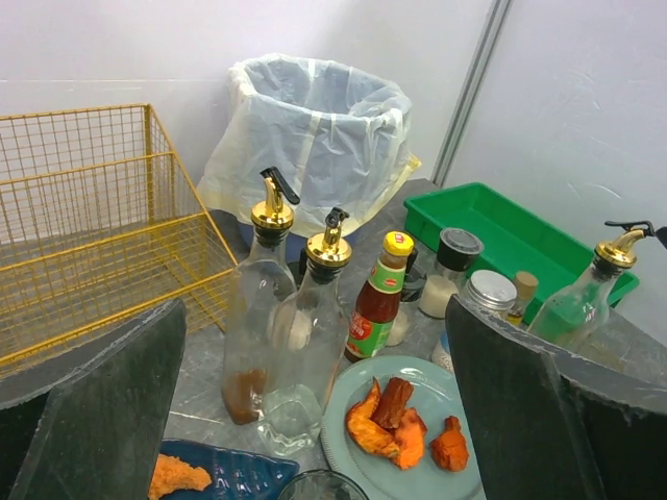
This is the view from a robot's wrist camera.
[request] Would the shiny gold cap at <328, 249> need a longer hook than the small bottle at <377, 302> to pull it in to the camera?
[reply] No
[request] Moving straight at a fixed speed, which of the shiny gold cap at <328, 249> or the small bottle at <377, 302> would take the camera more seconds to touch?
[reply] The small bottle
